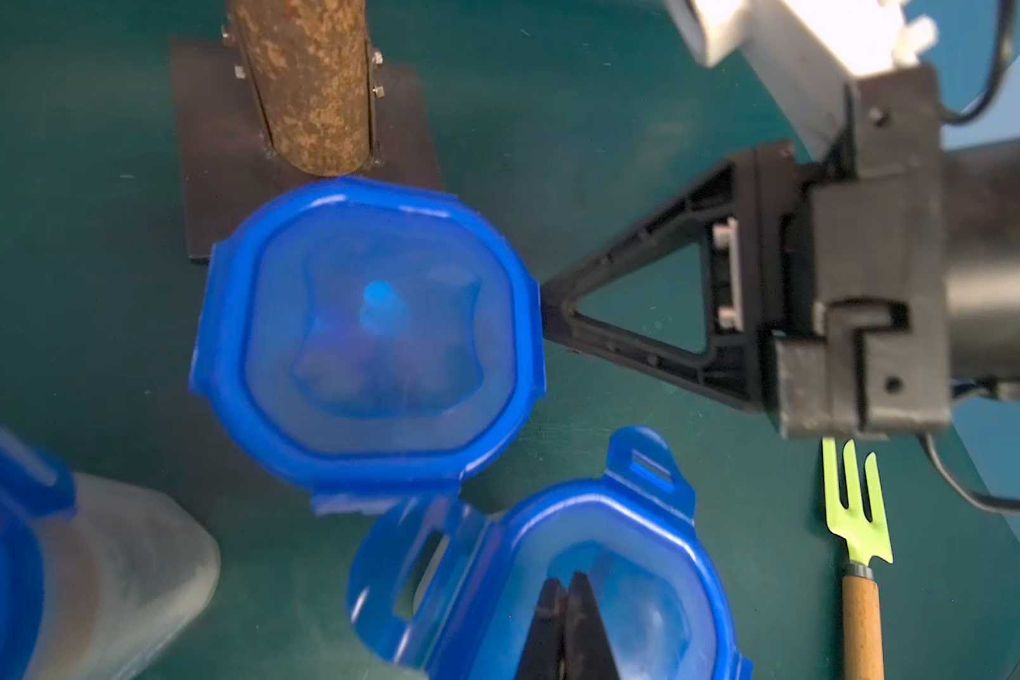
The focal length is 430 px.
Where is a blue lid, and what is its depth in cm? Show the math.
Location: (367, 358)
Opposite edges: (256, 212), (483, 466)
Size in the image = sqrt((483 - 256)^2 + (466 - 212)^2) = 341 px
Actual size ≈ 8.1 cm
Depth = focal length * actual size / size in the image = 430 * 8.1 / 341 = 10.2 cm
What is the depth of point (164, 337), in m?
0.209
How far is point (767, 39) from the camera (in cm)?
11.2
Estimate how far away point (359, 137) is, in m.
0.247
